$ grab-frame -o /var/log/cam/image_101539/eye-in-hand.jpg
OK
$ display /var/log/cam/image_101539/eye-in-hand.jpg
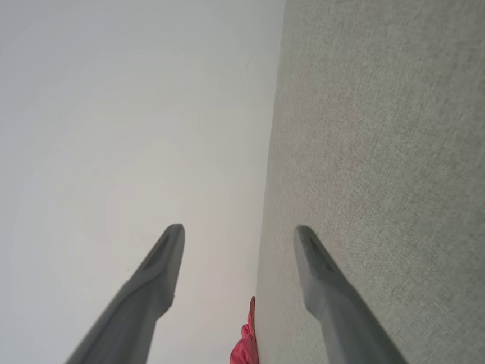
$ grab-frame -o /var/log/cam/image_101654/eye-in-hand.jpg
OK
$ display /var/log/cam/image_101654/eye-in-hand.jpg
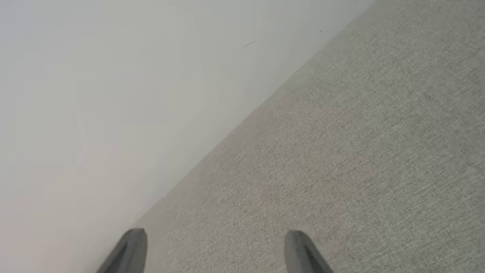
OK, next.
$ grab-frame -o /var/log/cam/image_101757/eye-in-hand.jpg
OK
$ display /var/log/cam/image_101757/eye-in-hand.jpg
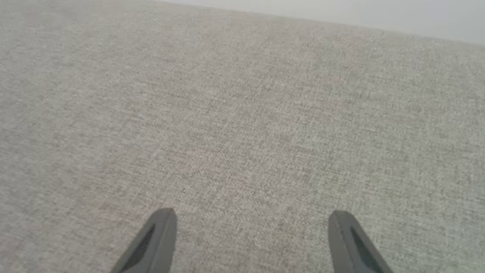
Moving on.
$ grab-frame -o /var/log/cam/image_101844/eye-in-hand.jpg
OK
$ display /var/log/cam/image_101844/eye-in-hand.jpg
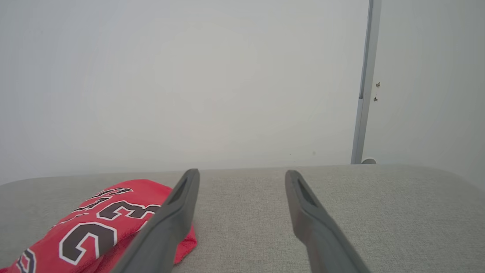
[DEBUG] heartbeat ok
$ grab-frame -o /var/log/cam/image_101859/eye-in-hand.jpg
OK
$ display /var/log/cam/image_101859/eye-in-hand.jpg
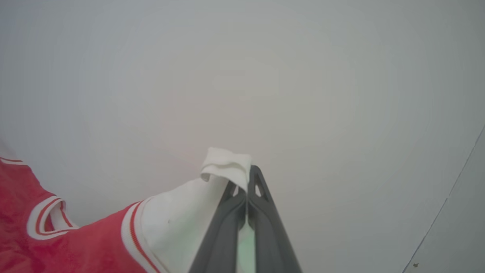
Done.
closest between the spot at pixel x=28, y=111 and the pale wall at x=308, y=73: pale wall at x=308, y=73
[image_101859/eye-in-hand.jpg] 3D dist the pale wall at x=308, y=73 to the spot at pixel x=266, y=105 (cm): 9.0
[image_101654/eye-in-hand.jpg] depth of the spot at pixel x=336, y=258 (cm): 19.3
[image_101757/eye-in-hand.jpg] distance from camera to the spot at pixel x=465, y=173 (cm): 13.8
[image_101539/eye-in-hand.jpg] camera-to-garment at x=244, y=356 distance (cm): 56.7
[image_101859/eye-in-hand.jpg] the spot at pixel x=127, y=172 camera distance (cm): 45.9
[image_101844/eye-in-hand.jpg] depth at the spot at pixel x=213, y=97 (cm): 55.7
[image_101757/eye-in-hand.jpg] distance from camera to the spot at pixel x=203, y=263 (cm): 11.4
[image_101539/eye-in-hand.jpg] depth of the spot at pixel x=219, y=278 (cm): 80.2
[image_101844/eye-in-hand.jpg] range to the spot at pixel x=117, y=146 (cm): 62.1
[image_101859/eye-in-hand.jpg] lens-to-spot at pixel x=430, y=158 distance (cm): 32.5
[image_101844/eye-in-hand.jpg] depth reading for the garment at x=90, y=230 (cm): 20.8
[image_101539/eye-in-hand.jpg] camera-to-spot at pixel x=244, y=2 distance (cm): 47.6
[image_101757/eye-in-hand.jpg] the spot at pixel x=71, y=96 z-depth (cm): 18.5
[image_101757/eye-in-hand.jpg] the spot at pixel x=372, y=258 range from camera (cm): 8.5
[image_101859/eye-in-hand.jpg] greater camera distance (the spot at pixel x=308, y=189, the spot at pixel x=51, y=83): spot at pixel x=51, y=83
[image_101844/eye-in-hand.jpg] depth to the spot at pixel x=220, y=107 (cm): 56.6
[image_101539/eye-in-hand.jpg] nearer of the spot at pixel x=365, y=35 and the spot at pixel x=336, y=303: spot at pixel x=336, y=303
